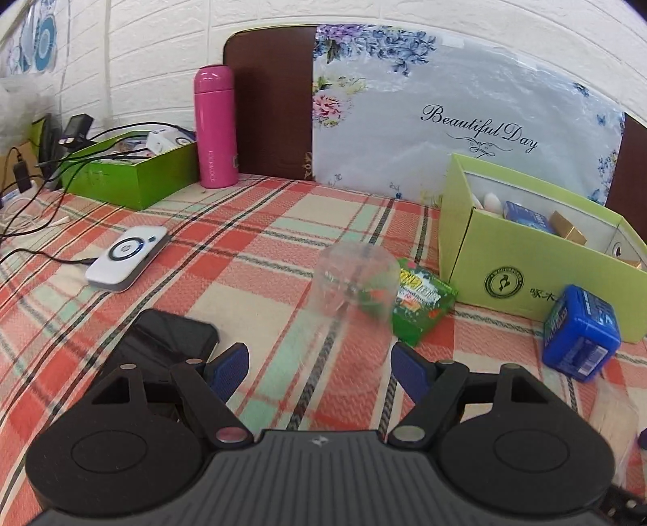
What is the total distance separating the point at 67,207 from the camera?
0.371m

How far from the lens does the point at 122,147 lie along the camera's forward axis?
473 mm

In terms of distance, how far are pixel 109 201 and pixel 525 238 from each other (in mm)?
534

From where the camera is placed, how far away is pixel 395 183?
42.6cm

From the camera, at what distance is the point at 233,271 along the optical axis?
0.876 ft

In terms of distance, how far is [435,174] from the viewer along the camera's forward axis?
0.396 meters

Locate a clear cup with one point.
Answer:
(353, 284)

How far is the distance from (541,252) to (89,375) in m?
0.353

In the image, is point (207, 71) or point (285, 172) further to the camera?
point (285, 172)

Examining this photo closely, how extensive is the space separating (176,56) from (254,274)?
0.498 m

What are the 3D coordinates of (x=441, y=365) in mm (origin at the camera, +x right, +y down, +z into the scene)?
(44, 33, 99)

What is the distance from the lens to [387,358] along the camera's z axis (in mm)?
202

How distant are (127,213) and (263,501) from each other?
0.430 m

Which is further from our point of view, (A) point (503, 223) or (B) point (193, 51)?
(B) point (193, 51)

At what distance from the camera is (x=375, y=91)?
13.91 inches

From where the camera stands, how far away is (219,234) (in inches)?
12.38

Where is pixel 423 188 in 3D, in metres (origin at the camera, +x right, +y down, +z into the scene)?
(0.154, -0.127, 0.415)
